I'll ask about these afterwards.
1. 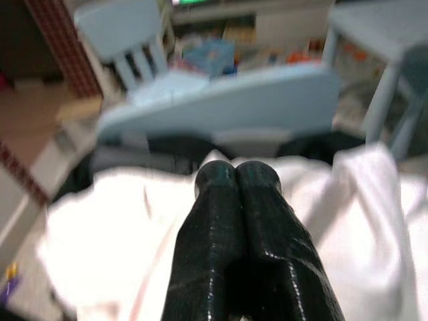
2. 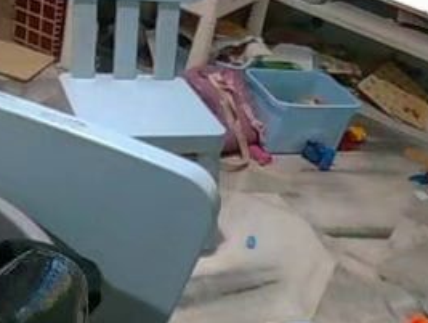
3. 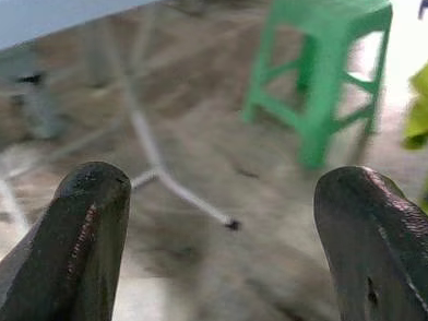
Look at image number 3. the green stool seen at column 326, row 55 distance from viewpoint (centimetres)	109.4
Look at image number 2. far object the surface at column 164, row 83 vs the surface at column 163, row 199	surface at column 164, row 83
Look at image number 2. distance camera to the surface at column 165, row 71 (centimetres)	146.9
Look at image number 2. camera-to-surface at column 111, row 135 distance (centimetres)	50.4
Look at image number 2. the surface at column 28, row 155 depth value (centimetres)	49.9
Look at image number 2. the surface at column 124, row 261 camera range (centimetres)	51.5
